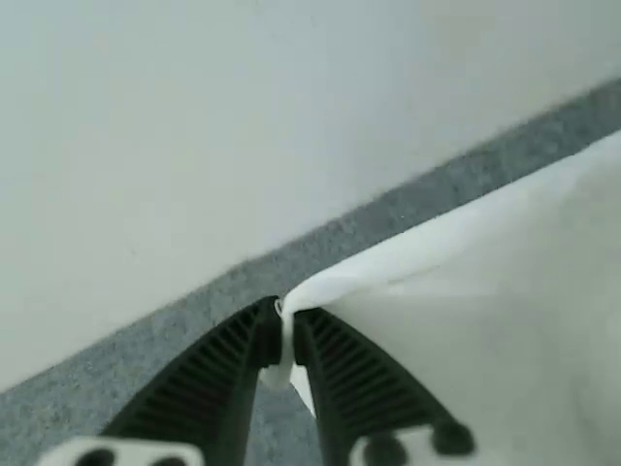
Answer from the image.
Query: Has point (439, 45) got more than 55 cm of space between it and the camera?
Result: No.
Query: How far apart are point (292, 190) and point (418, 214) in real space, point to point?
Result: 9.2 cm.
Query: What is the distance between the camera and point (212, 303)?
Result: 34.5 cm.
Query: Checking: how far is point (292, 190) from my camera right now?
Result: 32.4 cm.
Query: depth check: point (395, 393) vs point (329, 88), which is farther
Result: Point (329, 88).
Query: Quick check: how far is point (152, 354) from point (329, 88)?
Result: 24.0 cm.
